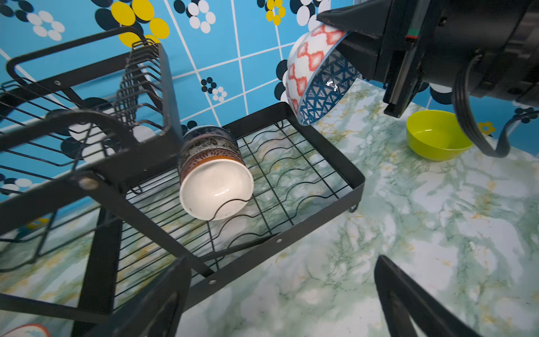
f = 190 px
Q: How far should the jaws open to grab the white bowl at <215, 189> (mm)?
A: Somewhere near 113 mm.
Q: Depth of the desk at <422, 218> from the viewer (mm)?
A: Maybe 305 mm.
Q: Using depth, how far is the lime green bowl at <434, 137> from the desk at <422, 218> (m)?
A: The distance is about 0.193 m.
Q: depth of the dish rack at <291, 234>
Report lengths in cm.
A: The depth is 26.9 cm.
